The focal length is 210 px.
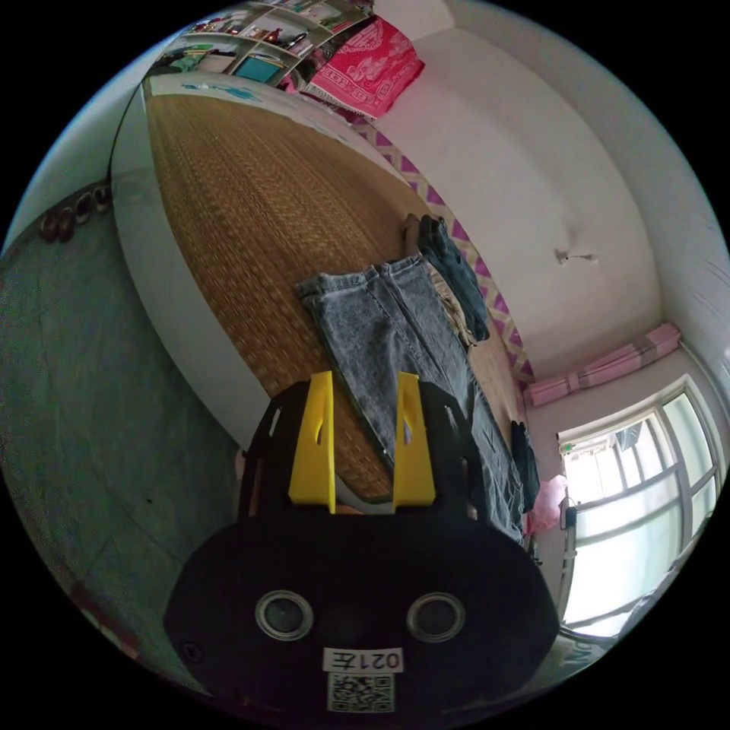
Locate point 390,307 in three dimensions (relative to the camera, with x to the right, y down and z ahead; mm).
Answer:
(38, -111, 358)

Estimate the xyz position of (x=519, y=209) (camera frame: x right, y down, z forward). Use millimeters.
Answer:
(1534, -1648, 1469)

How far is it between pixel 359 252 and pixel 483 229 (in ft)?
7.282

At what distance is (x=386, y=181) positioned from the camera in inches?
37.83

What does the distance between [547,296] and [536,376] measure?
1039mm

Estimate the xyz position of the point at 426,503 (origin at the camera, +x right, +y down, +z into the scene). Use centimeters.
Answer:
(1.9, 4.2, 6.0)

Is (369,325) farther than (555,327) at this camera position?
No

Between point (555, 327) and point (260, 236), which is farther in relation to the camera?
point (555, 327)

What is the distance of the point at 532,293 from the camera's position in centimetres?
187.0

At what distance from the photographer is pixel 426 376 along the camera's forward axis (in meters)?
0.381

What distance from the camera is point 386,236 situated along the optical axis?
0.528 m

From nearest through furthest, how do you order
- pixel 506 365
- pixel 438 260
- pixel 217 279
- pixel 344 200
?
pixel 217 279 < pixel 344 200 < pixel 438 260 < pixel 506 365

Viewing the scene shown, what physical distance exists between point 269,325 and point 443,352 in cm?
39.4

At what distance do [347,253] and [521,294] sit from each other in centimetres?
243.4

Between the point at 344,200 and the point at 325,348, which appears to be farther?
the point at 344,200

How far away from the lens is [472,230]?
1.812m

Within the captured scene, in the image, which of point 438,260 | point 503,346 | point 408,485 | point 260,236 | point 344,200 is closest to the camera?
point 408,485

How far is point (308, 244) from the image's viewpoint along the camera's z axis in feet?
0.924

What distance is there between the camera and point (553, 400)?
1.949 meters

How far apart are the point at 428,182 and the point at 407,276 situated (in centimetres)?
220.9

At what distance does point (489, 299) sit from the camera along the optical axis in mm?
2093

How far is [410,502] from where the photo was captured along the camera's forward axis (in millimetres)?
61

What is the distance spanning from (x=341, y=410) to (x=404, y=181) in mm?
2441
